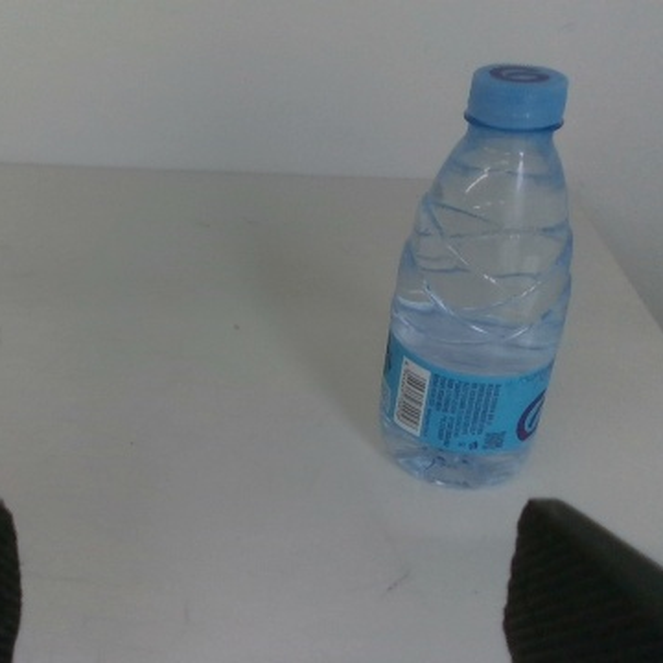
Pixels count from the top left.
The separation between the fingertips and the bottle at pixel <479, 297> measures 20.5 cm.
